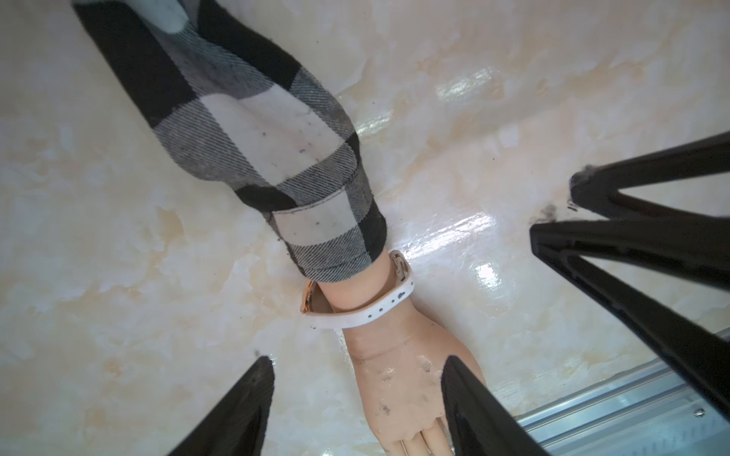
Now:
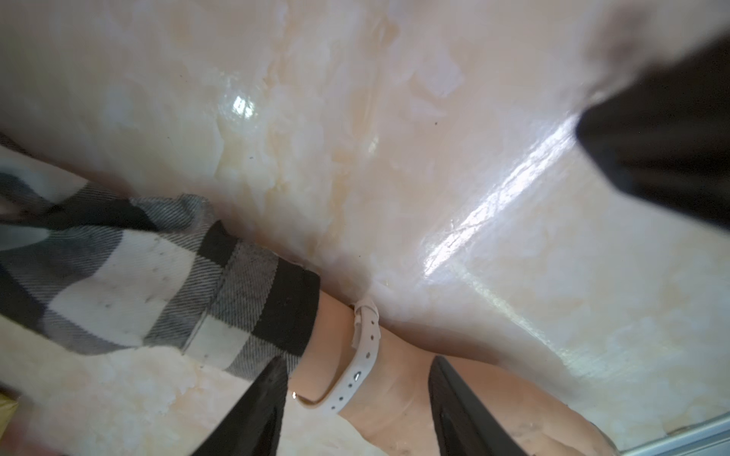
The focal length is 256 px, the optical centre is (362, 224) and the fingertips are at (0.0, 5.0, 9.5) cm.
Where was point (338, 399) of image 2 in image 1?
[378, 309]
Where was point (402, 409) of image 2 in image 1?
[404, 339]
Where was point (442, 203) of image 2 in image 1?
[471, 209]
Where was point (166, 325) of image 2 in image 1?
[310, 179]
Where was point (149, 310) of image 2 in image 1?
[300, 159]
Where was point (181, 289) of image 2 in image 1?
[327, 159]
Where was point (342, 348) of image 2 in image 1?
[389, 275]
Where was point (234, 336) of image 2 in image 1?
[348, 218]
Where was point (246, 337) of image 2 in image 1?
[354, 224]
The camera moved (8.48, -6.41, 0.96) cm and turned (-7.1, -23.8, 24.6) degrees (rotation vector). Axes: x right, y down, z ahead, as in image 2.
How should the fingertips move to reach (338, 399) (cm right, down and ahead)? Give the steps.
In image 1: (378, 309)
Lens distortion: small
With the camera's turn undone = (378, 309) rotated by (7.1, 23.8, -24.6) degrees = (522, 245)
Disparity in x = 522 − 338 = 184 px
Pixels from centre = 522 − 362 = 160 px
Depth = (focal length × move right − pixels from centre × move ahead) ÷ disparity = (256 × 8.48 − 160 × 0.96) ÷ 184 = (2170.88 − 153.6) ÷ 184 = 2017.28 ÷ 184 = 11.0 cm
Right of the camera ≈ -1.0 cm
Down from the camera ≈ 7.0 cm
From the fingertips = (right, down, depth) − fingertips = (-1.0, 7.0, 11.0) − (0.0, 5.0, 9.5) = (-1.0, 2.0, 1.5) cm
Between the fingers? no
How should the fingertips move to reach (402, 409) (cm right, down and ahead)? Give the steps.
In image 1: (404, 339)
Lens distortion: small
With the camera's turn undone = (404, 339) rotated by (7.1, 23.8, -24.6) degrees = (570, 266)
Disparity in x = 570 − 402 = 168 px
Pixels from centre = 570 − 362 = 208 px
Depth = (focal length × move right − pixels from centre × move ahead) ÷ disparity = (256 × 8.48 − 208 × 0.96) ÷ 168 = (2170.88 − 199.68) ÷ 168 = 1971.2 ÷ 168 = 11.7 cm
Right of the camera ≈ 1.9 cm
Down from the camera ≈ 8.0 cm
From the fingertips = (right, down, depth) − fingertips = (1.9, 8.0, 11.7) − (0.0, 5.0, 9.5) = (1.9, 3.0, 2.2) cm
Between the fingers? no
